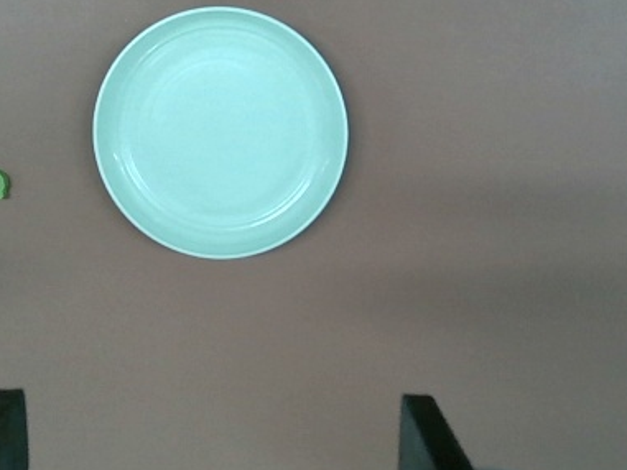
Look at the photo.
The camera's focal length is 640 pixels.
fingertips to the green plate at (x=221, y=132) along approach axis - 36.3 centimetres
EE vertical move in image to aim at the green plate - up
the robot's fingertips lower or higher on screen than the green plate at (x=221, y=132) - lower
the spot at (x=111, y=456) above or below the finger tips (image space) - below
